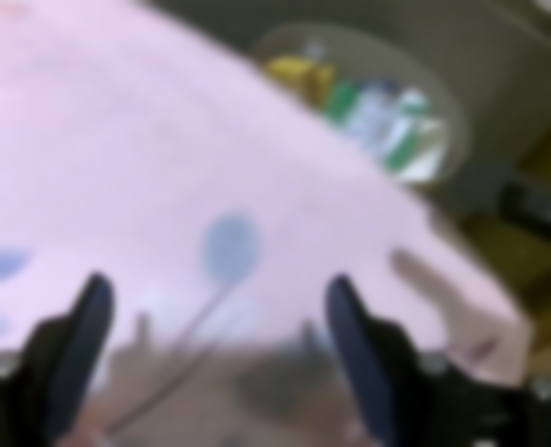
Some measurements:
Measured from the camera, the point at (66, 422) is 7.3 centimetres away.
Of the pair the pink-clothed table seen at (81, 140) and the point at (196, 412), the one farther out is the pink-clothed table seen at (81, 140).
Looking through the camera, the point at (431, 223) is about 23.9 centimetres away.
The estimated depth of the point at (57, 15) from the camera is 23.4 centimetres.
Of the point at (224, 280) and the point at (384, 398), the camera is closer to the point at (384, 398).
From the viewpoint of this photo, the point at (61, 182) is 17.9 centimetres away.
